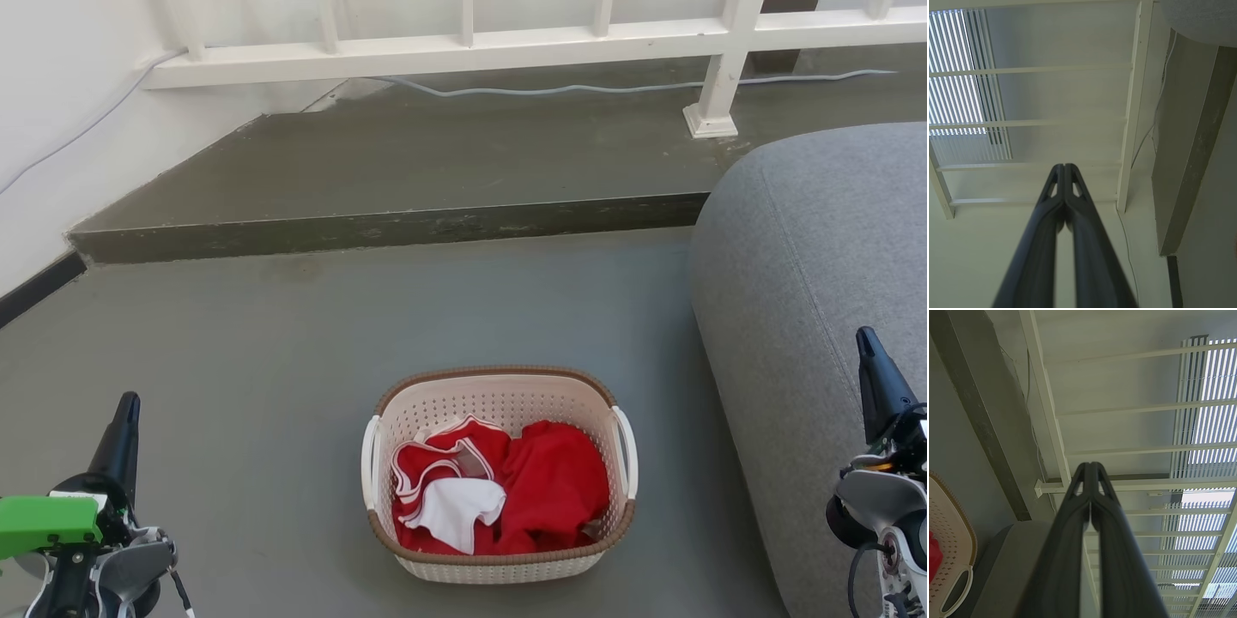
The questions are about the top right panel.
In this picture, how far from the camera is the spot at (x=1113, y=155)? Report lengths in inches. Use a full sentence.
The depth of the spot at (x=1113, y=155) is 43.4 in.
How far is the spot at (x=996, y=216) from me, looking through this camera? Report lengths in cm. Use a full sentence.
The camera sees the spot at (x=996, y=216) at a depth of 98.7 cm.
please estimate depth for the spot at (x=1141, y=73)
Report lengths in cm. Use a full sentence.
The distance from the camera to the spot at (x=1141, y=73) is 73.7 cm.
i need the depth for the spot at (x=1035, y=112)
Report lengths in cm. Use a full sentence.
The estimated depth of the spot at (x=1035, y=112) from the camera is 101.8 cm.
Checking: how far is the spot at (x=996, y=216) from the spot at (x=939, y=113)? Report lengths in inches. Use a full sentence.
Taking depth into account, the spot at (x=996, y=216) and the spot at (x=939, y=113) are 21.3 in apart.
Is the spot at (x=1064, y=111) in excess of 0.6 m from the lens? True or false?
true
